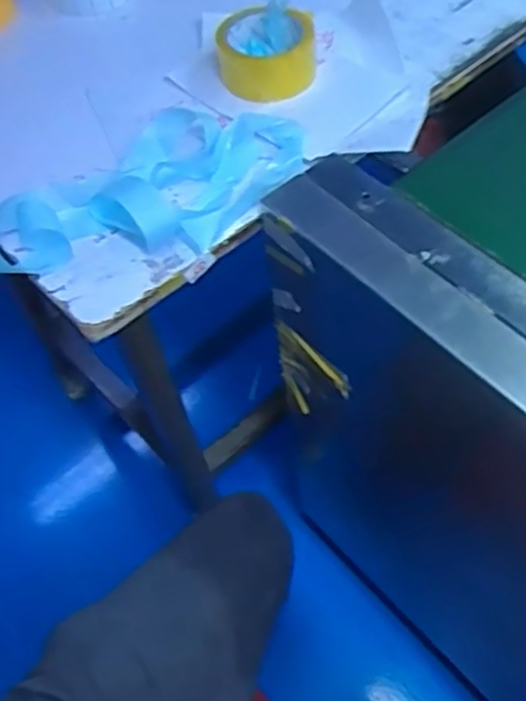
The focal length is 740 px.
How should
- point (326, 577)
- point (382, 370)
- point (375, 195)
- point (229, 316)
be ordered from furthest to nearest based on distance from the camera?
point (229, 316), point (326, 577), point (382, 370), point (375, 195)

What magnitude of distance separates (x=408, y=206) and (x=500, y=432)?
569 millimetres

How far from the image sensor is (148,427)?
1.27m

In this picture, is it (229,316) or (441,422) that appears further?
(229,316)

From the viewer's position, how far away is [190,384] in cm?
163.5

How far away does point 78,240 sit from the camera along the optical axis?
66.7 cm

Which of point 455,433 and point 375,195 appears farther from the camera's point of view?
point 455,433

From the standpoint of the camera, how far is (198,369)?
1625mm

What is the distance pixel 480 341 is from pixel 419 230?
11.3cm

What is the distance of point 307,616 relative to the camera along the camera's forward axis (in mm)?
1280

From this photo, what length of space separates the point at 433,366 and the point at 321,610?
500 millimetres

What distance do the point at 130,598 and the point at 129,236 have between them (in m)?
0.33

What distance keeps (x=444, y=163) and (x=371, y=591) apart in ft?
2.65

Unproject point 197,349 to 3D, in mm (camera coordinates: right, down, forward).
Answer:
(-141, -4, 1635)

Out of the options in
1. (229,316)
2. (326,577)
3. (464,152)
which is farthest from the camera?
(229,316)

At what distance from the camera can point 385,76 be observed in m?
0.77

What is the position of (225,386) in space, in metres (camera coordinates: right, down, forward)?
(-0.081, 0.078, 1.637)

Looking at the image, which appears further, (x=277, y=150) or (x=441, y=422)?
(x=441, y=422)

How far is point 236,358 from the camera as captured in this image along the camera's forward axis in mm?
1615

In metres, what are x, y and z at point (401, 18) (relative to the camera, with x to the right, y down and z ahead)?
(0.156, -0.375, 0.824)

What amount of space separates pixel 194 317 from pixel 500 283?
106.9cm

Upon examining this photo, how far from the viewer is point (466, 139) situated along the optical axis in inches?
27.81

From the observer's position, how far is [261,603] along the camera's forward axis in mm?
709
